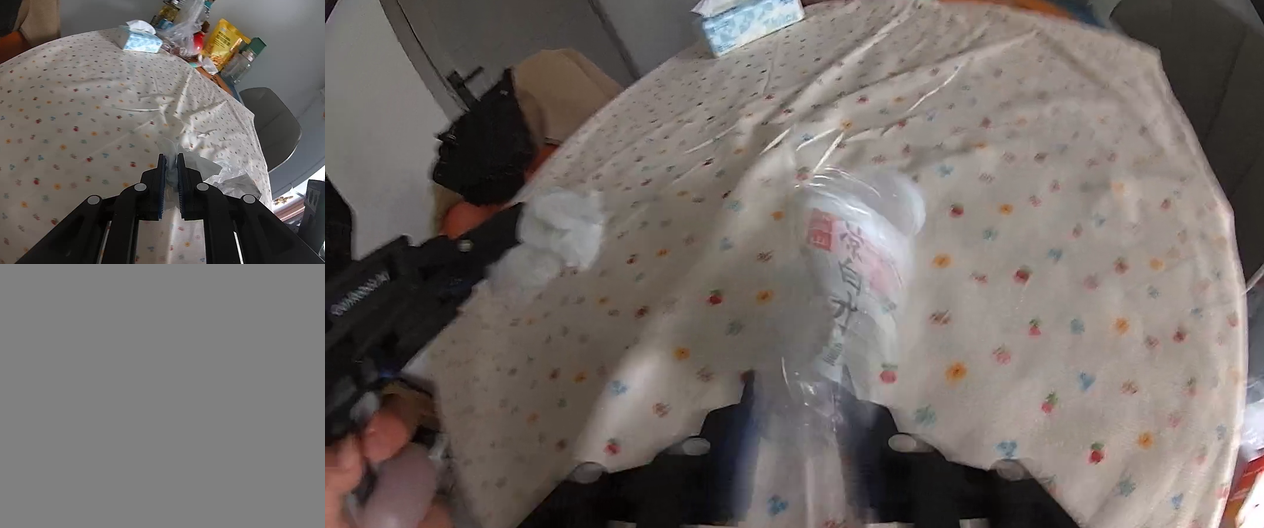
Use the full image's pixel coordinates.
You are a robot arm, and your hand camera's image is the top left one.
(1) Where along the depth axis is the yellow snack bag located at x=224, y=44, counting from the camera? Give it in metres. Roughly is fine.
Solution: 0.66 metres
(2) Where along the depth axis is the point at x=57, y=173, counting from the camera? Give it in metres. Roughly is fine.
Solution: 0.13 metres
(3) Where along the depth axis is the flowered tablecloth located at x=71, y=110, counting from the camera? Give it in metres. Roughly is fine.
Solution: 0.19 metres
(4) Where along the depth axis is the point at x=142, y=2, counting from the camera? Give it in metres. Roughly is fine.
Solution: 0.76 metres
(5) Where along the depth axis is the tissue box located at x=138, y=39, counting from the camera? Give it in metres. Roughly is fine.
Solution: 0.38 metres
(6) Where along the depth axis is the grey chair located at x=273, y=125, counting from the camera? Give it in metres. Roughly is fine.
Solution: 0.69 metres
